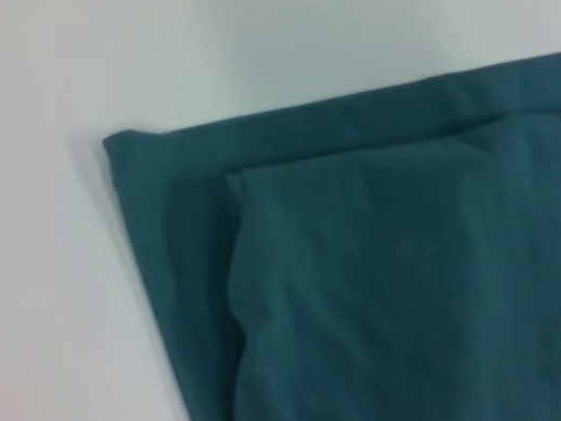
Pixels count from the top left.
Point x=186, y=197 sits 245 mm from the camera.
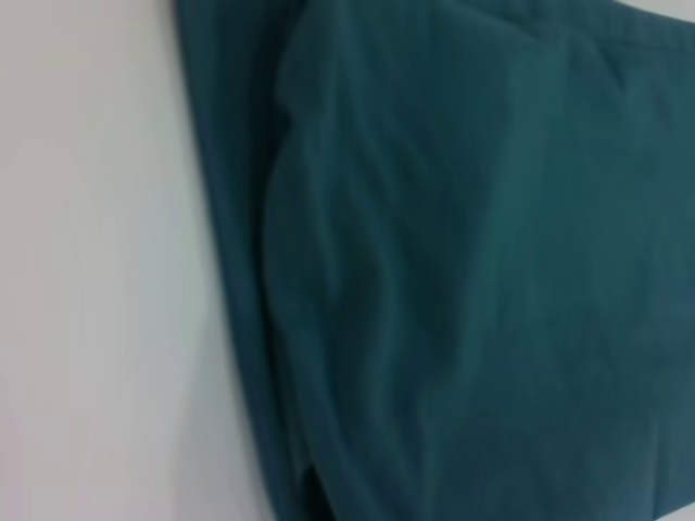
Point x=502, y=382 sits 238 mm from the camera.
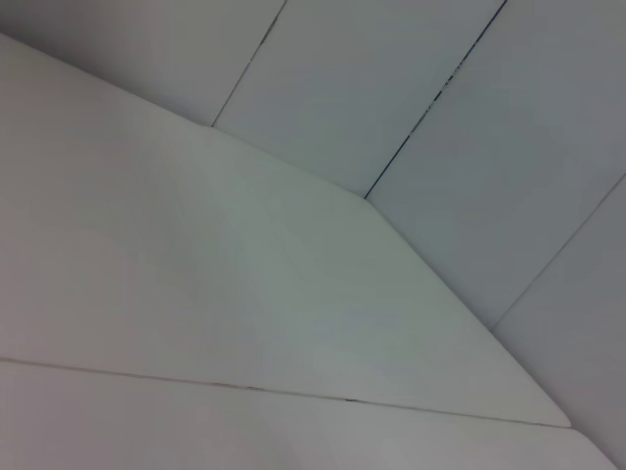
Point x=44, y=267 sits 417 mm from the camera.
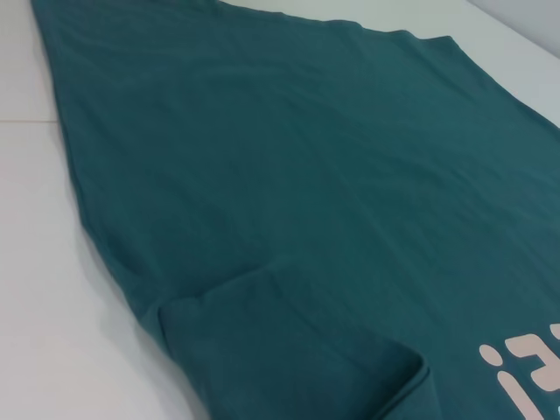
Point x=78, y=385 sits 204 mm from the camera.
